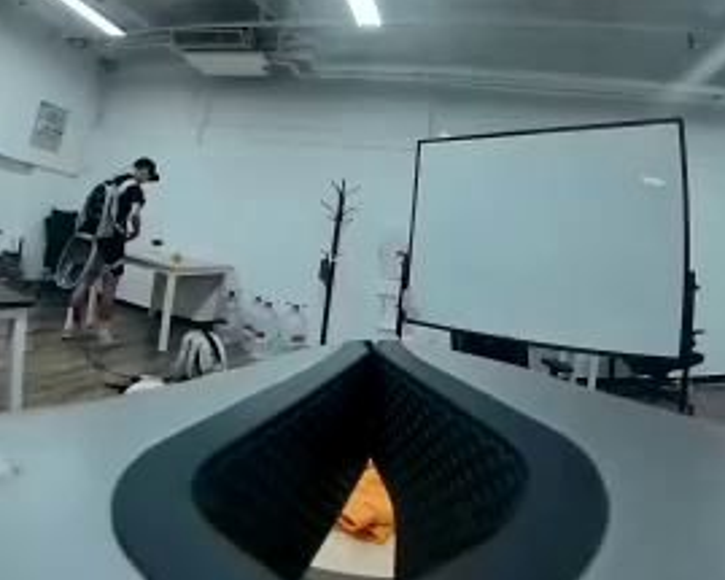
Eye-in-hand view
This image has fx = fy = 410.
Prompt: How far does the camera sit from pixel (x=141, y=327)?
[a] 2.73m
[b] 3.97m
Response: [b] 3.97m

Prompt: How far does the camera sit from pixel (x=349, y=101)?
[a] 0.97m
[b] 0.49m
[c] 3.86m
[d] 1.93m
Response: [c] 3.86m

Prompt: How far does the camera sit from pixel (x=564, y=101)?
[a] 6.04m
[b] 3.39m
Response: [b] 3.39m

